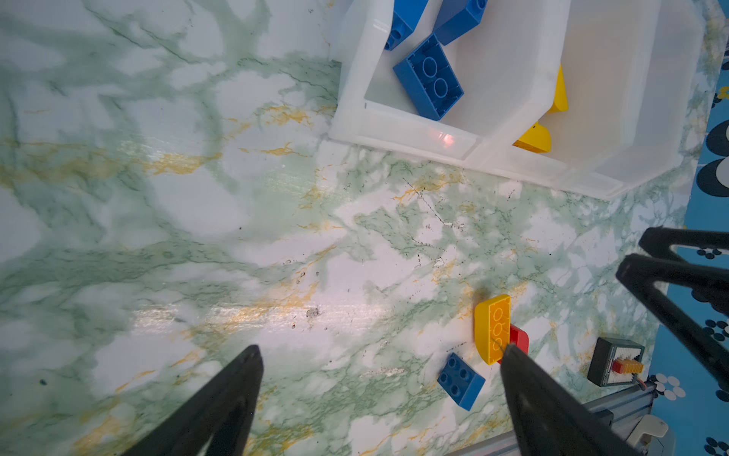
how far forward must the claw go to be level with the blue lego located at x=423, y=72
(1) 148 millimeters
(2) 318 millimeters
(1) 148 millimeters
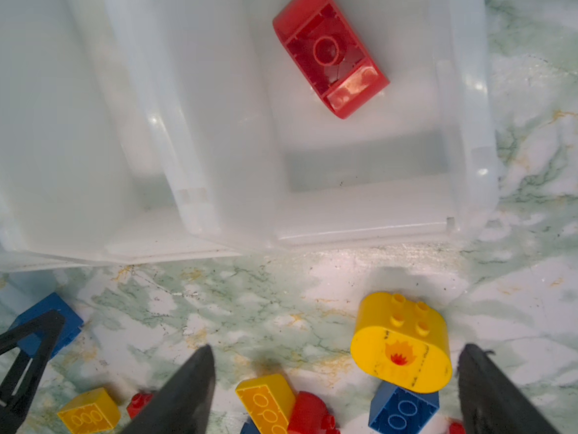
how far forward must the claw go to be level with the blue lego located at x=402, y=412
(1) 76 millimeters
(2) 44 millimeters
(1) 76 millimeters
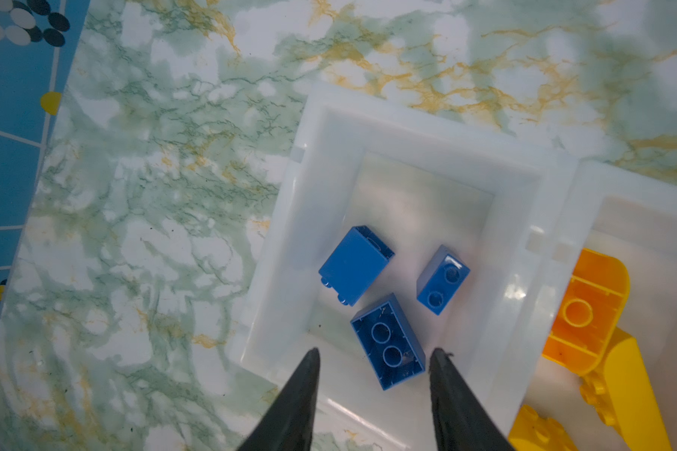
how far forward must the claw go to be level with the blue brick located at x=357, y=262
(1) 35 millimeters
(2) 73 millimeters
(2) 73 millimeters
